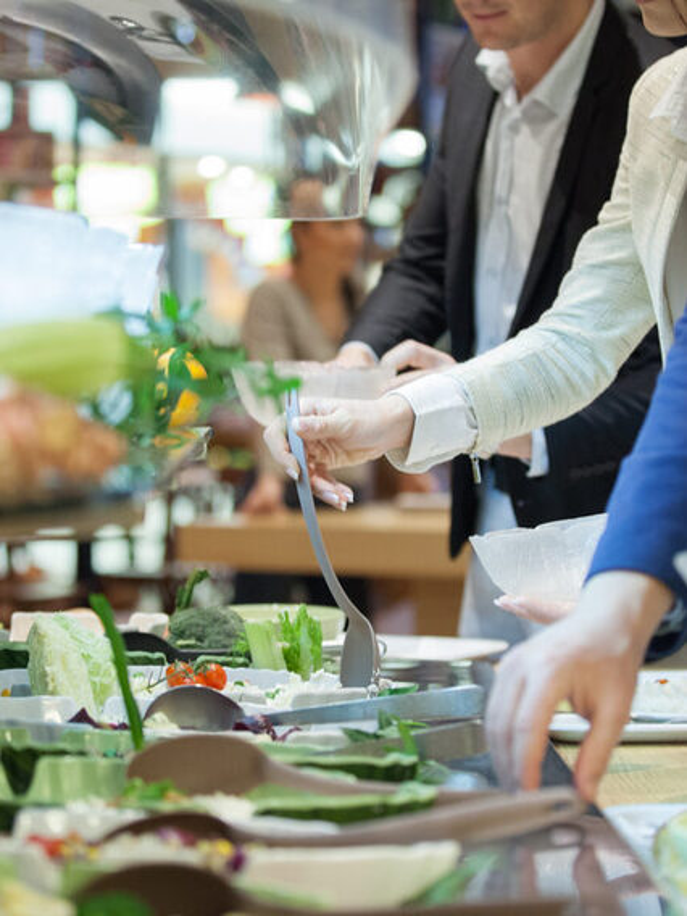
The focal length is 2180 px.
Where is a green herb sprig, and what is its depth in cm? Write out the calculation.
Location: (120, 668)
Endpoints: (100, 595), (141, 749)
Size in pixels = sqrt((141 - 100)^2 + (749 - 595)^2) = 159 px
True size: about 11.6 cm
Depth = focal length * true size / size in pixels = 2180 * 11.6 / 159 = 159.0 cm
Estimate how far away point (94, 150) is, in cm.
222.5
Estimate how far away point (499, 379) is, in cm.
231.6
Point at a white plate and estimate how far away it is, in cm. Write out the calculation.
Location: (441, 647)
Endpoints: (381, 641), (507, 647)
Size in pixels = sqrt((507 - 381)^2 + (647 - 641)^2) = 126 px
True size: about 15.4 cm
Depth = focal length * true size / size in pixels = 2180 * 15.4 / 126 = 266.4 cm
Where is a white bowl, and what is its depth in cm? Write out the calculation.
Location: (310, 384)
Endpoints: (237, 389), (392, 378)
Size in pixels = sqrt((392 - 237)^2 + (389 - 378)^2) = 155 px
True size: about 16.0 cm
Depth = focal length * true size / size in pixels = 2180 * 16.0 / 155 = 225.0 cm
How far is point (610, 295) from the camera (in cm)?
237.0
